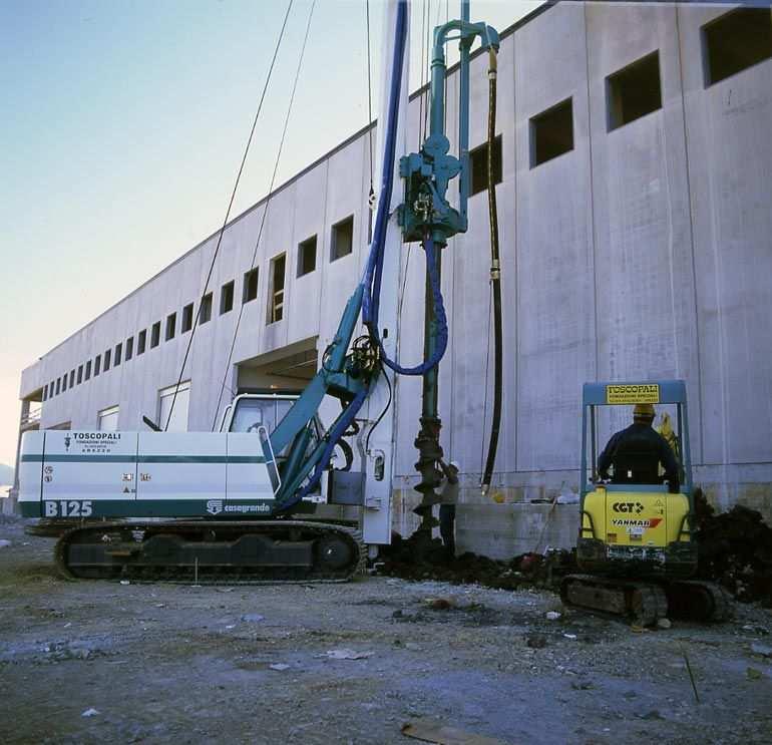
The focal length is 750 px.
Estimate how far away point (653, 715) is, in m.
3.707
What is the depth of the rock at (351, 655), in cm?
499.6
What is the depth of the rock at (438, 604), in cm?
719.9
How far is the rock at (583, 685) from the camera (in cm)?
425.4
